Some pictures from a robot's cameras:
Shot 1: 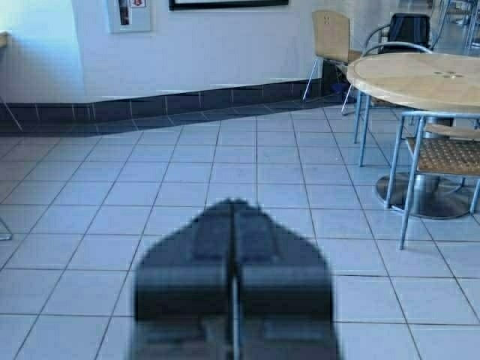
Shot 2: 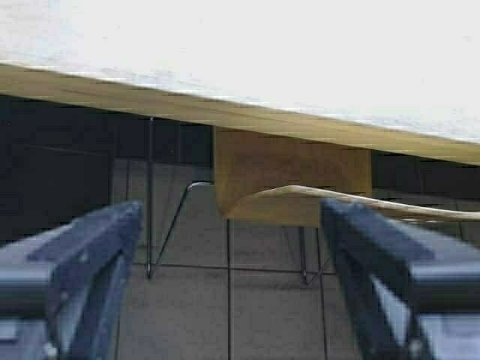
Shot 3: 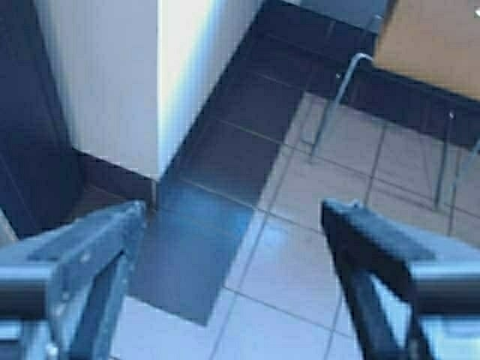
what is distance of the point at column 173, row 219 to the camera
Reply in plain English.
The point at column 173, row 219 sits about 1.46 m away.
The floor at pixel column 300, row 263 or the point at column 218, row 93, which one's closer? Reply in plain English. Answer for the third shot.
the floor at pixel column 300, row 263
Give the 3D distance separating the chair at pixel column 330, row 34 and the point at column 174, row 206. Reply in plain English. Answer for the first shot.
They're about 1.81 m apart.
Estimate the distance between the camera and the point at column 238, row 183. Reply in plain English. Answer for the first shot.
Close to 2.68 m.
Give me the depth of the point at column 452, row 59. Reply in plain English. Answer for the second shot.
Estimated at 0.78 m.
